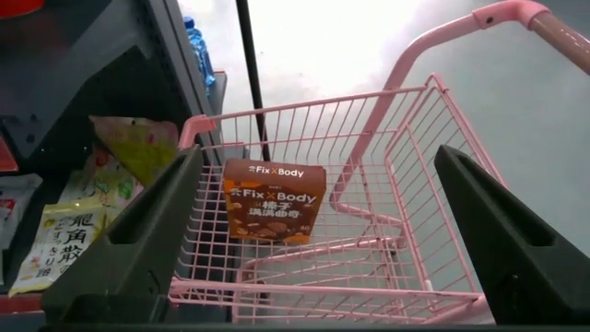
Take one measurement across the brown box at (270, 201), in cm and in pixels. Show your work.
Real size ≈ 13.3 cm
Edge pixels: (225, 197), (319, 206)
Size in the image = √((319 − 225)² + (206 − 197)²) = 94 px
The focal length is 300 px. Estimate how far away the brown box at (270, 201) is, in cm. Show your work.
Distance from the camera = focal length × real size ÷ size in the image = 300 × 13.3 ÷ 94 = 42.4 cm
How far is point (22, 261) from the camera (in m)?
0.57
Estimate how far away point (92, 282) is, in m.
0.07
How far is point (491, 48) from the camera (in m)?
2.09
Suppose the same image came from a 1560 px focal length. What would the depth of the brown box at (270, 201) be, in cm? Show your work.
Distance from the camera = focal length × real size ÷ size in the image = 1560 × 13.3 ÷ 94 = 220.7 cm
